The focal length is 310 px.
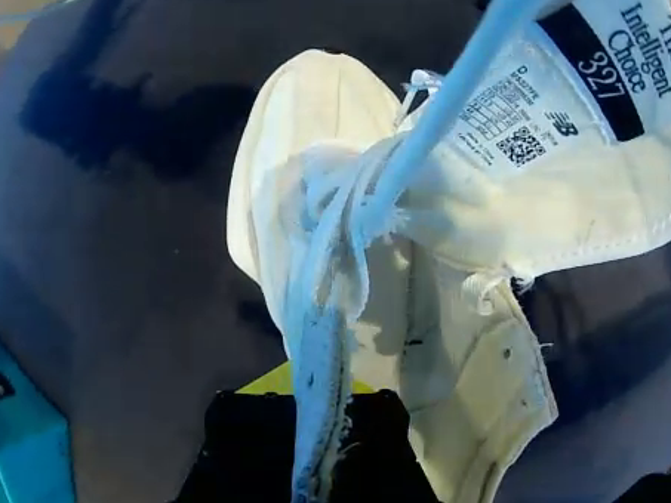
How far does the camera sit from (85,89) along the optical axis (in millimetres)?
273

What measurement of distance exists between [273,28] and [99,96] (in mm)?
231

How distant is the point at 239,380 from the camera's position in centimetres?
24.3

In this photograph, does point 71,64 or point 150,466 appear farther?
point 71,64

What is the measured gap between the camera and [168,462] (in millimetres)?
244

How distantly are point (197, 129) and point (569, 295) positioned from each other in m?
0.38

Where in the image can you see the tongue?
(578,159)

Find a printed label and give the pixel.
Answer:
(547, 99)

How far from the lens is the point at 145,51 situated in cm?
26.8

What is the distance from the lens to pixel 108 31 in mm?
277

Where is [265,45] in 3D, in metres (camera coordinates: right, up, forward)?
(-0.065, 0.206, 0.257)

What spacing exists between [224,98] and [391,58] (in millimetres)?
162

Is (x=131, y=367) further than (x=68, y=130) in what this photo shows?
No

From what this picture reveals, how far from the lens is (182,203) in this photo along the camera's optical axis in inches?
10.00

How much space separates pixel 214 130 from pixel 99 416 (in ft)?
1.14

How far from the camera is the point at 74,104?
27.3 centimetres

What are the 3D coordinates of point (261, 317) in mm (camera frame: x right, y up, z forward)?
(-59, -54, 245)

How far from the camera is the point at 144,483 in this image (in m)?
0.24
